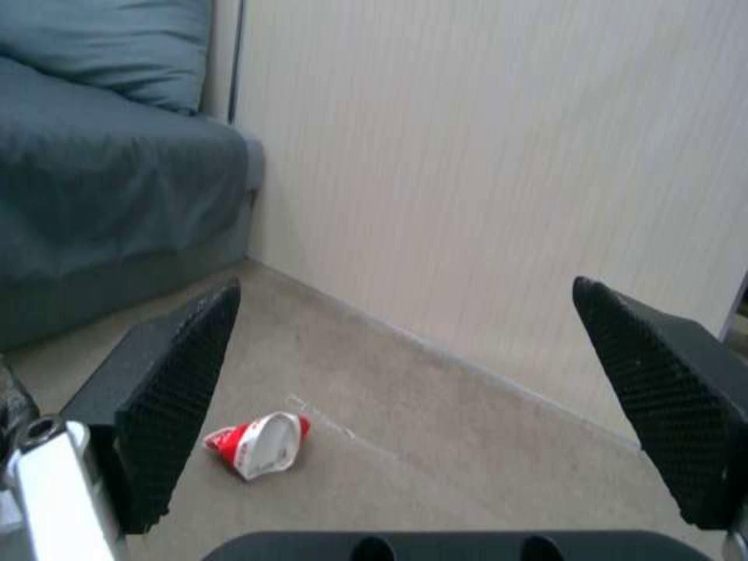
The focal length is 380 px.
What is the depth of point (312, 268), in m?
1.158
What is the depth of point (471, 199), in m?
0.964
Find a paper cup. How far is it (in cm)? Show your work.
Pixel: (259, 443)
Opposite edges: (221, 459), (309, 432)
Size in pixels = √((309 − 221)² + (459 − 432)²) = 92 px
Real size ≈ 13.4 cm
Distance = focal length × real size ÷ size in pixels = 380 × 13.4 ÷ 92 = 55.3 cm
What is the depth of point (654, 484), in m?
0.843
